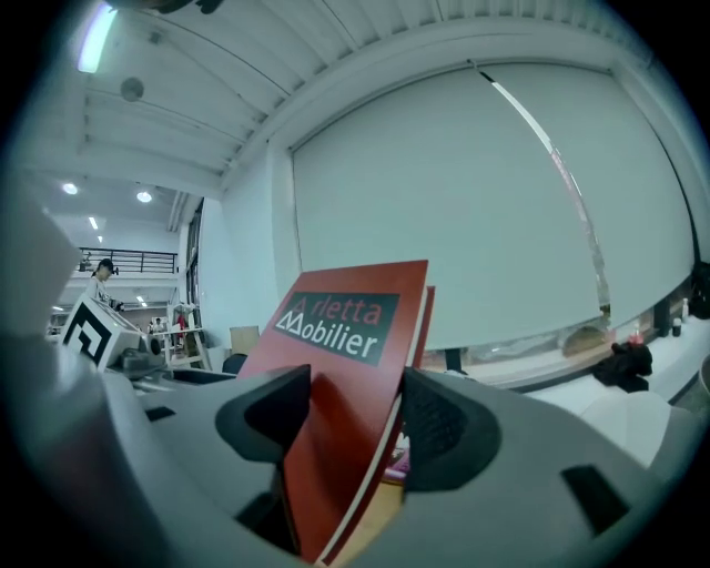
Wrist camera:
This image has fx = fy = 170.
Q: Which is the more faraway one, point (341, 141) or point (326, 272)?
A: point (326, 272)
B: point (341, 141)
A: B: point (341, 141)
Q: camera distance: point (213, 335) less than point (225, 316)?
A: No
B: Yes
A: A: No
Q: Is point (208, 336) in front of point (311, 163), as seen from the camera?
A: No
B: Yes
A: A: No
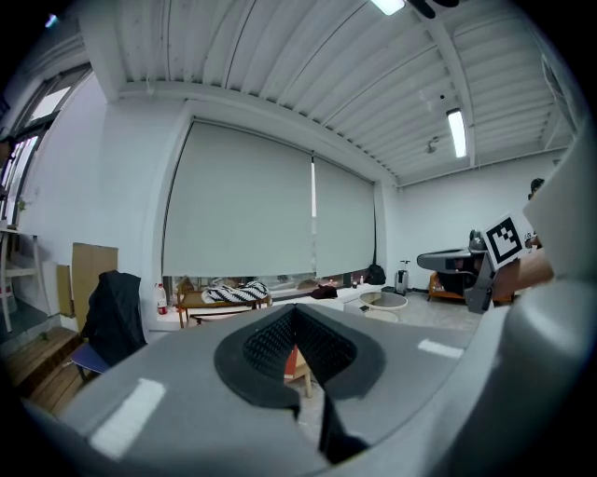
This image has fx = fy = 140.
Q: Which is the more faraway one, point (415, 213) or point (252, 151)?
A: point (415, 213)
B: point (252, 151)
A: A: point (415, 213)
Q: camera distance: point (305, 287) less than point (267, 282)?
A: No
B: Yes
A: A: No
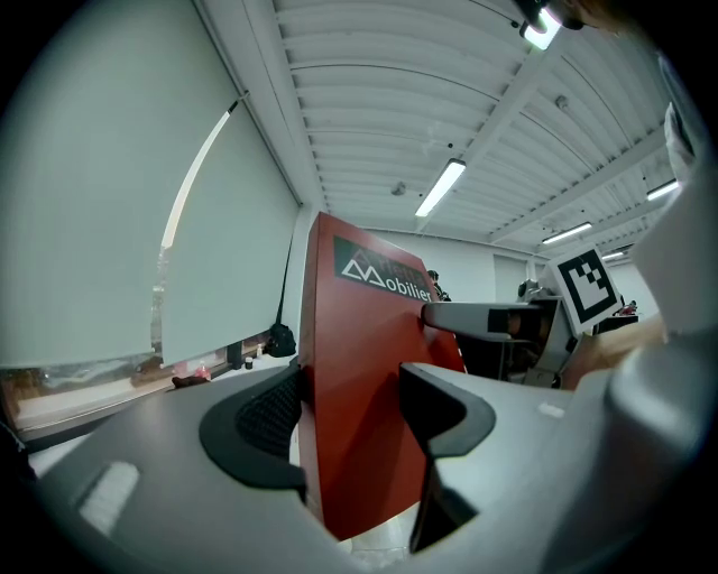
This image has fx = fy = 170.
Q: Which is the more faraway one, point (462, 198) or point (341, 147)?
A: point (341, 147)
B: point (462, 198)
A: B: point (462, 198)
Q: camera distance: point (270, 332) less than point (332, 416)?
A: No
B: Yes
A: A: No
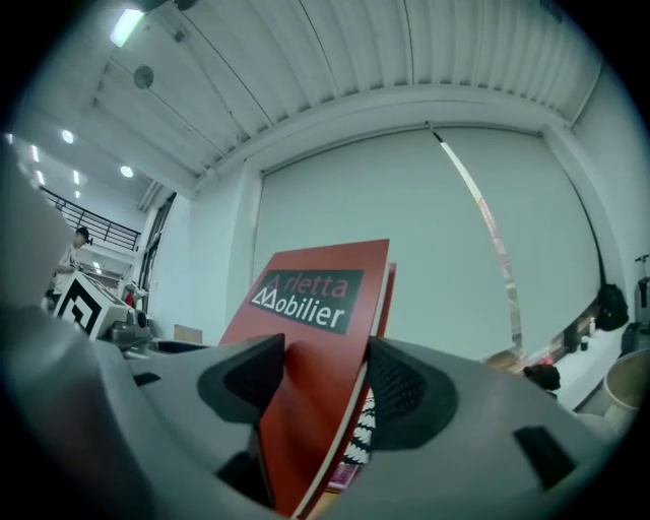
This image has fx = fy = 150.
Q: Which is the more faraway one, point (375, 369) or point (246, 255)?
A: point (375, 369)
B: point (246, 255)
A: B: point (246, 255)
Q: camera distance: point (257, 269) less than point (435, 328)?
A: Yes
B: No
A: B: No
